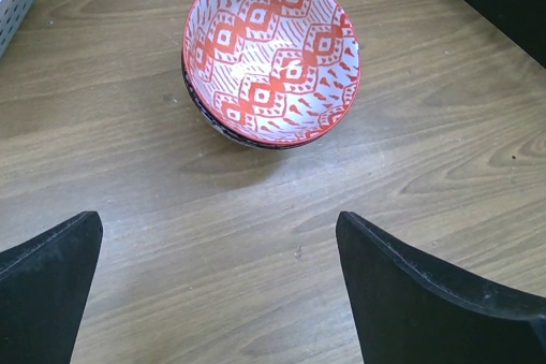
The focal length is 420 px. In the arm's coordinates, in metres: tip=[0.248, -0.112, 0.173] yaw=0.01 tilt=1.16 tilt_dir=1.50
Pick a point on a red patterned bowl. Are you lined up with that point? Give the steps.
Red patterned bowl: pixel (270, 52)
Where the gripper would land, going straight down: (189, 257)
Gap right in the picture ≈ 0.054 m
Gap up in the picture ≈ 0.145 m
Picture right, in the arm's axes = (cos(yaw), sin(yaw)) = (cos(0.01), sin(0.01)) = (1.000, 0.010)
Picture up, in the arm's axes = (-sin(yaw), cos(yaw)) = (-0.010, 1.000)
Move = gap right × picture right + gap up × picture up = 0.054 × (1.000, 0.010) + 0.145 × (-0.010, 1.000) = (0.053, 0.146) m
Target = tip + move = (0.248, -0.112) + (0.053, 0.146) = (0.301, 0.034) m
Distance to move = √(0.053² + 0.146²) = 0.155 m
Lined up (within 0.02 m)? 0.155 ≥ 0.02, so no
